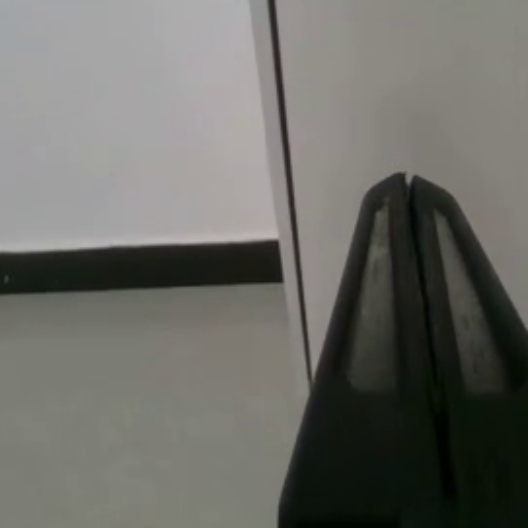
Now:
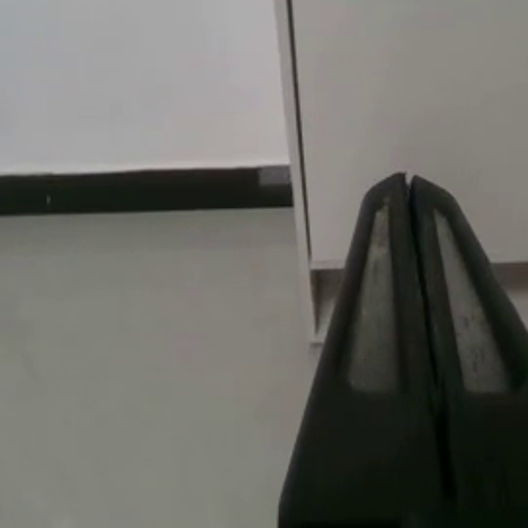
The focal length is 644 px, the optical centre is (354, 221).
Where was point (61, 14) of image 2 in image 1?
[7, 79]
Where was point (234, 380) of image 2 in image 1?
[218, 520]
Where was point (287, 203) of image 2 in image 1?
[278, 277]
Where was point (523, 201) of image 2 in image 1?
out of view
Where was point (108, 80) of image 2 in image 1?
[67, 152]
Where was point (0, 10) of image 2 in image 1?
out of view
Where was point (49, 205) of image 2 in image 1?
[6, 286]
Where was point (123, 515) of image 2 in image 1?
out of view
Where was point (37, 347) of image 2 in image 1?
out of view
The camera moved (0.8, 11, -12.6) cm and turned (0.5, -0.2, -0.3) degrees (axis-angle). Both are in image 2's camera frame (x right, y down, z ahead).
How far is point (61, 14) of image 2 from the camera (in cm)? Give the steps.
In image 1: (7, 79)
Lens distortion: small
Without the rotation = (7, 79) rotated by (-0.5, 0.2, 0.3) degrees = (11, 83)
Parallax in y = 83 − 14 = 69 px
Pixels from centre = 83 − 221 = -138 px
Depth = (focal length × move down − pixels from centre × move ahead) ÷ parallax = (644 × 11 − (-138) × (-12.6)) ÷ 69 = (7084 − 1738.8) ÷ 69 = 5345.2 ÷ 69 = 77.5 cm
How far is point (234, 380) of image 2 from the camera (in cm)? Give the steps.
In image 1: (218, 520)
Lens distortion: small
Without the rotation = (218, 520) rotated by (-0.5, 0.2, 0.3) degrees = (218, 526)
Parallax in y = 526 − 380 = 146 px
Pixels from centre = 526 − 221 = 305 px
Depth = (focal length × move down − pixels from centre × move ahead) ÷ parallax = (644 × 11 − 305 × (-12.6)) ÷ 146 = (7084 − (-3843)) ÷ 146 = 10927 ÷ 146 = 74.8 cm
